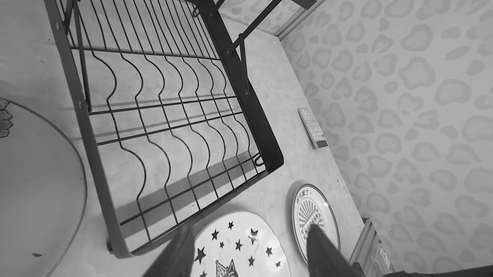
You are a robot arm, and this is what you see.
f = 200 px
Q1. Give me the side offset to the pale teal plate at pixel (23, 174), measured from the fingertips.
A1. 0.231 meters to the left, roughly.

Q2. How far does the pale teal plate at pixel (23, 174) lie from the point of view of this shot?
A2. About 0.209 meters.

